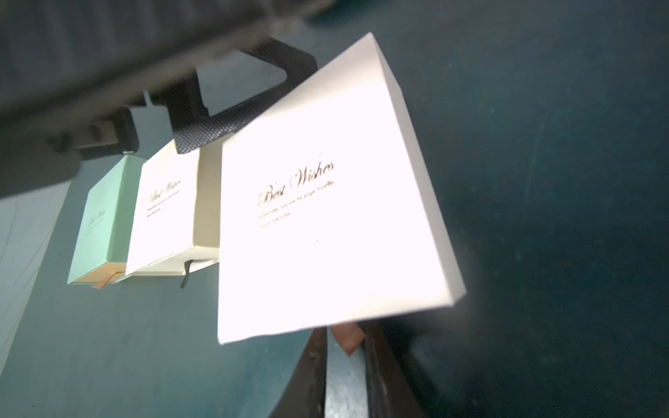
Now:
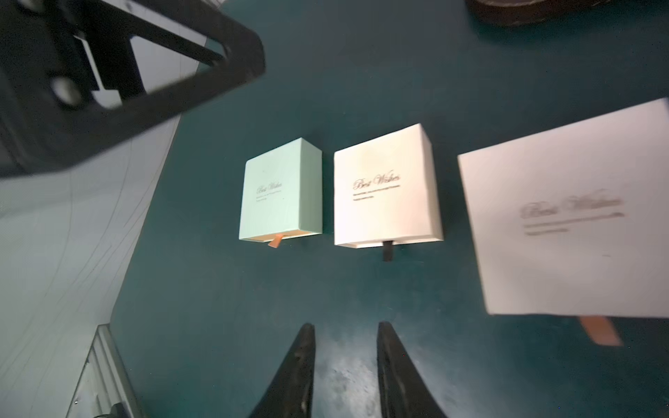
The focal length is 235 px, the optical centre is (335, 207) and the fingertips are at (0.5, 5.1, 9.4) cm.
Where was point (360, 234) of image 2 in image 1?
[147, 257]
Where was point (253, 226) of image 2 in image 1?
[79, 266]
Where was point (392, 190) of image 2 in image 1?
[173, 198]
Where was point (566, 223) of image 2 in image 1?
[289, 206]
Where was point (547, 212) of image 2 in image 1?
[277, 194]
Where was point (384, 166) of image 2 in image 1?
[172, 171]
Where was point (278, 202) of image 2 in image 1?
[99, 233]
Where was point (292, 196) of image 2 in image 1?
[109, 223]
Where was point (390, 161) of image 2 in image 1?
[177, 163]
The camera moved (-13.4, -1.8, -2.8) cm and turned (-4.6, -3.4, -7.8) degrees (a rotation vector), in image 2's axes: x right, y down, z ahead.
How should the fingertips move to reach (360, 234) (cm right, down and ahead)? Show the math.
Match in image 1: (147, 257)
Lens distortion: small
With the camera's turn undone = (147, 257) rotated by (4.6, 3.4, 7.8) degrees = (167, 212)
Disparity in x = 167 - 360 = -193 px
Pixels from centre = 167 - 335 = -168 px
Depth = (focal length * move right - pixels from centre * move ahead) / disparity = (235 * (-13.4) - (-168) * (-2.8)) / (-193) = (-3149 - 470.4) / (-193) = -3619.4 / (-193) = 18.8 cm
Right of the camera = (x - centre x) * depth / focal length = (360 - 335) * 18.8 / 235 = 2.0 cm
Down from the camera = (y - centre y) * depth / focal length = (234 - 207) * 18.8 / 235 = 2.2 cm
Offset = (right, down, depth) - fingertips = (2.0, 2.2, 18.8) - (0.5, 5.1, 9.4) = (1.5, -2.9, 9.4) cm
Would closing now pinch that exact spot? no
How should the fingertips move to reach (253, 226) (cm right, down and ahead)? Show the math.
Match in image 1: (79, 266)
Lens distortion: small
With the camera's turn undone = (79, 266) rotated by (4.6, 3.4, 7.8) degrees = (106, 212)
Disparity in x = 106 - 253 = -147 px
Pixels from centre = 106 - 335 = -229 px
Depth = (focal length * move right - pixels from centre * move ahead) / disparity = (235 * (-13.4) - (-229) * (-2.8)) / (-147) = (-3149 - 641.2) / (-147) = -3790.2 / (-147) = 25.8 cm
Right of the camera = (x - centre x) * depth / focal length = (253 - 335) * 25.8 / 235 = -9.0 cm
Down from the camera = (y - centre y) * depth / focal length = (226 - 207) * 25.8 / 235 = 2.1 cm
Offset = (right, down, depth) - fingertips = (-9.0, 2.1, 25.8) - (0.5, 5.1, 9.4) = (-9.5, -3.0, 16.4) cm
Would closing now pinch that exact spot? no
